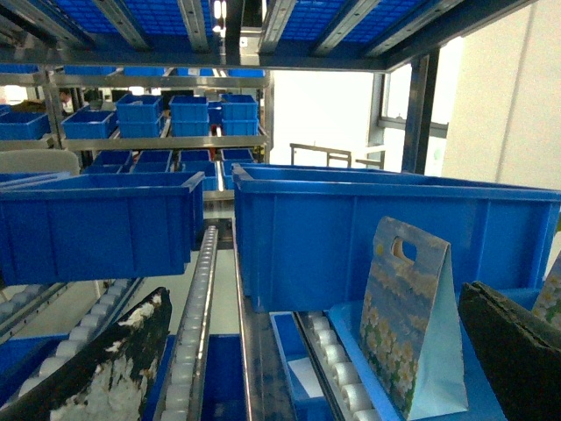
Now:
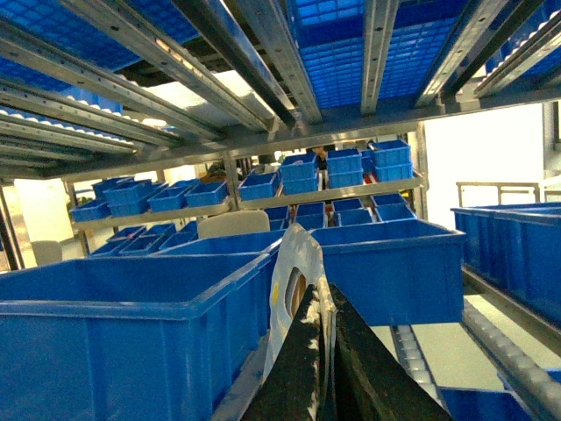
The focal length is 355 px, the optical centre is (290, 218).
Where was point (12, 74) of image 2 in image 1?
out of view
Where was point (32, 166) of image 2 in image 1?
out of view
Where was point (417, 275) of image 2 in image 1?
[138, 227]
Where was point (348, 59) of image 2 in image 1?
out of view
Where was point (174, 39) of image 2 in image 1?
out of view
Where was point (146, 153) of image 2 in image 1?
out of view
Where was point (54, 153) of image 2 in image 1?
out of view
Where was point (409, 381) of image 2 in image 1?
on the gripper
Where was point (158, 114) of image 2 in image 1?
out of view
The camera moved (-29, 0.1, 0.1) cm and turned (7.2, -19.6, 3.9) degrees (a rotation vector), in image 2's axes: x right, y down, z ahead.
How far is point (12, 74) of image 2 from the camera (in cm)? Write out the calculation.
Same point in image 1: out of view, so can't triangulate
Estimated depth ≈ 58.1 cm
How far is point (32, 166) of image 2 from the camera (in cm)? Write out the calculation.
Same point in image 1: out of view, so can't triangulate
Estimated depth ≈ 111.9 cm
